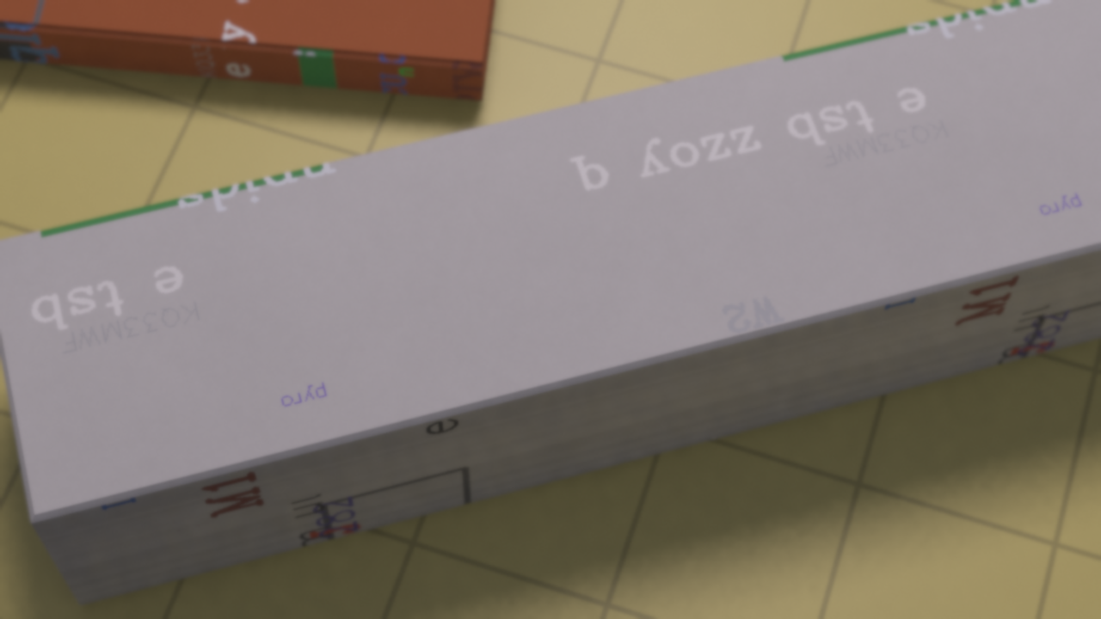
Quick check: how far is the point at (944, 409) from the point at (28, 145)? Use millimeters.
164
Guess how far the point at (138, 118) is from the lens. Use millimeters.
360
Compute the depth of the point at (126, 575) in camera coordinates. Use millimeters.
312
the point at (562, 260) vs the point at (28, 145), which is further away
point at (28, 145)
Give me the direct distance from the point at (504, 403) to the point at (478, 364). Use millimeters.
7
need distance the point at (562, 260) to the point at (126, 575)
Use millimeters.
83
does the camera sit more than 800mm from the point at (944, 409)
no
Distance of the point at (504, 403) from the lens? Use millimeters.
296
